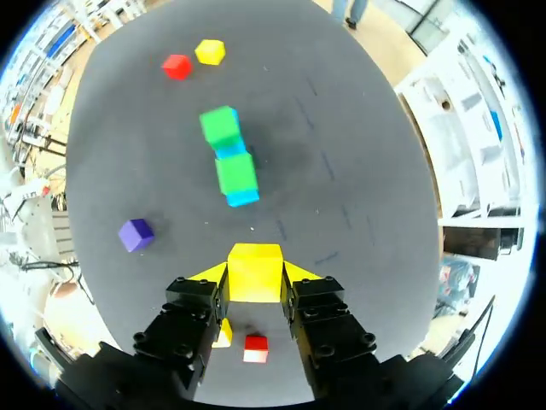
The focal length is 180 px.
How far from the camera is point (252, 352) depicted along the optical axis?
16.8cm

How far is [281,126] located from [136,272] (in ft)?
0.928

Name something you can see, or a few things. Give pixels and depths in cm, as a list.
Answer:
- held yellow cube (255, 272): 9.4 cm

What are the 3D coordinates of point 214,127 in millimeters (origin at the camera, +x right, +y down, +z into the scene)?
(-43, -65, 152)

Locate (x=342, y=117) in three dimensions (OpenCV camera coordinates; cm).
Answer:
(11.3, -11.5, 21.7)

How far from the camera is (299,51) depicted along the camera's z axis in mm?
223

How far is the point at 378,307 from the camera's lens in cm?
20.4

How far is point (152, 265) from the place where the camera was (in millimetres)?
200

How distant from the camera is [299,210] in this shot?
209 mm

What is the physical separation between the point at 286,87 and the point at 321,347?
10.67 inches

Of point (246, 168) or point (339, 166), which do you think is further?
point (339, 166)

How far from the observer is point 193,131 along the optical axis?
0.211 meters

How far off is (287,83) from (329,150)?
115 mm

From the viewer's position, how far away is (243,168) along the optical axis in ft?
0.495

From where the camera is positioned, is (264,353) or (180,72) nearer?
(264,353)

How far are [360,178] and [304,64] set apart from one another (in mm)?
196

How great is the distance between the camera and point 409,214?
21.3 cm
